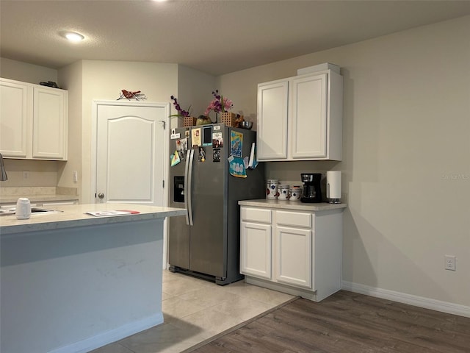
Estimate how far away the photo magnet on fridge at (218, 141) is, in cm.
376.6
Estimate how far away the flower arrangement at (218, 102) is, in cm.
403.5
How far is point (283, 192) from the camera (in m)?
3.93
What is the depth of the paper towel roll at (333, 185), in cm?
352.5
